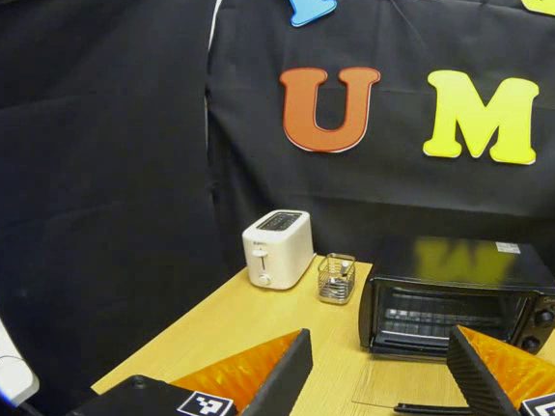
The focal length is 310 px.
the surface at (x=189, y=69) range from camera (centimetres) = 84.5
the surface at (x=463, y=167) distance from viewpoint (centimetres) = 72.9
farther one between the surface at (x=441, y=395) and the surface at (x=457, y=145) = surface at (x=457, y=145)
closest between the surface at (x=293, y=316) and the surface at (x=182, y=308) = surface at (x=293, y=316)
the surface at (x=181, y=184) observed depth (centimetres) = 93.2
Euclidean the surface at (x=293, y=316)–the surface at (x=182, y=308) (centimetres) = 54.4
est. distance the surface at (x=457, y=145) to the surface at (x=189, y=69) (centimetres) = 84.3
